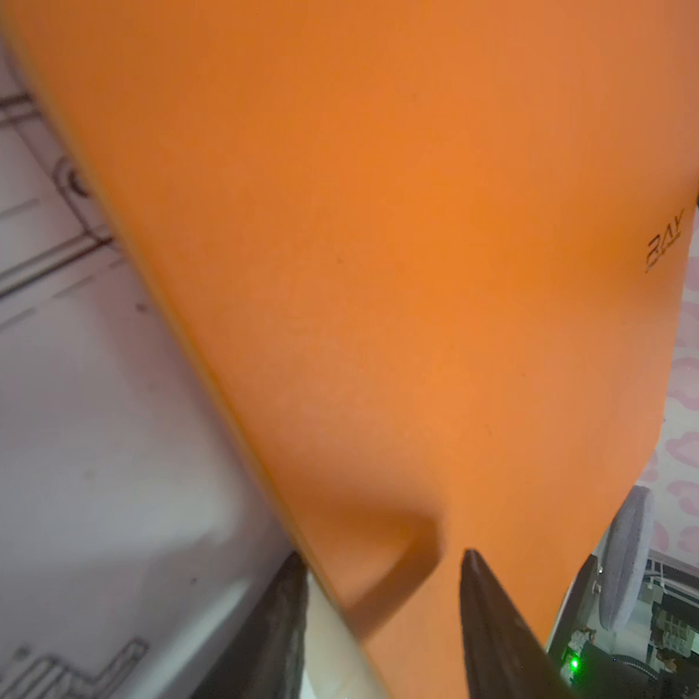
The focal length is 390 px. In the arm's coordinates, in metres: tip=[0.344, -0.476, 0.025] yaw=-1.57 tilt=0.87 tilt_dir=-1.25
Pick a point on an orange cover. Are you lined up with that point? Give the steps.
Orange cover: at (396, 187)
Spot straight below the gripper: (379, 575)
Offset right in the picture ≈ -0.004 m
Offset up in the picture ≈ 0.081 m
Picture right, in the arm's axes = (cos(yaw), sin(yaw)) = (cos(-1.57), sin(-1.57)) = (0.001, -1.000)
Picture up, in the arm's axes = (-sin(yaw), cos(yaw)) = (1.000, 0.001)
Move = offset right × picture right + offset up × picture up = -0.004 × (0.001, -1.000) + 0.081 × (1.000, 0.001) = (0.081, 0.004) m
New position = tip + move = (0.344, -0.476) + (0.081, 0.004) = (0.425, -0.472) m
Length of the move = √(0.081² + 0.004²) = 0.081 m
Lined up (within 0.02 m)? 0.081 ≥ 0.02, so no
